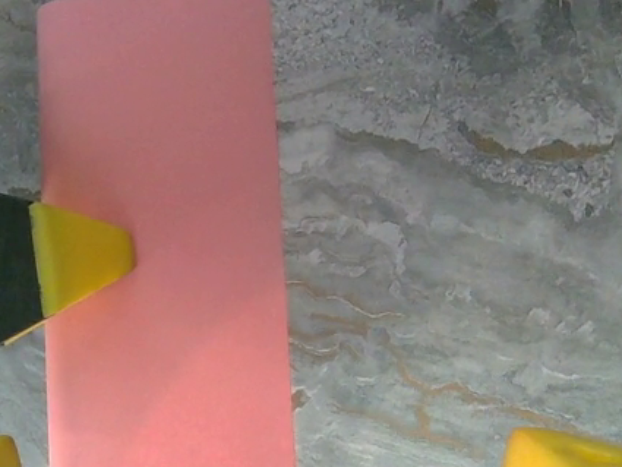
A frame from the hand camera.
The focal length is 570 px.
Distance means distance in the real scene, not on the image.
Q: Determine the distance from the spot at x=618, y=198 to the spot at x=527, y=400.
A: approx. 5.9 cm
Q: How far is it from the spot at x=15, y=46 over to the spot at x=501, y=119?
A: approx. 27.2 cm
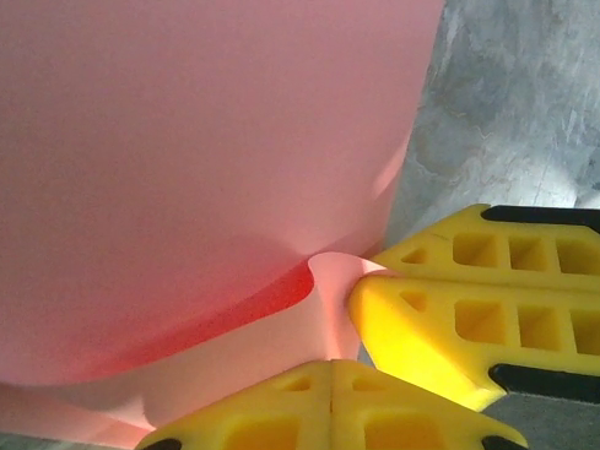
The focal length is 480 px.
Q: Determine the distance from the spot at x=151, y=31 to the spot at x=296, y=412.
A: approx. 5.5 cm
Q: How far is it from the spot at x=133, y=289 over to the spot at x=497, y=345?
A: approx. 7.2 cm
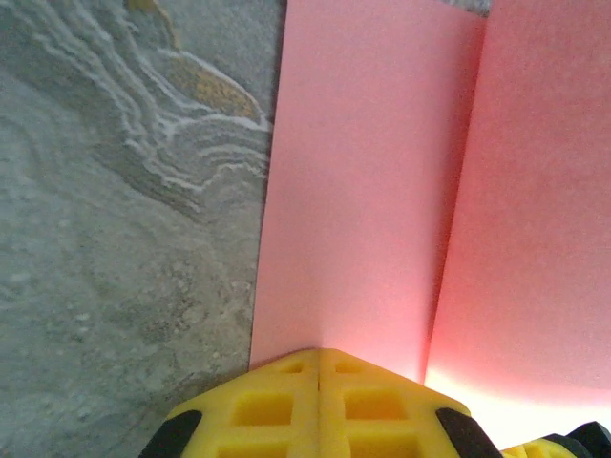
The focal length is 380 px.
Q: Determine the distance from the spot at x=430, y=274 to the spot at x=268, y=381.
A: approx. 5.4 cm
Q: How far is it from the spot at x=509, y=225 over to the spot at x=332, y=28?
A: approx. 5.9 cm
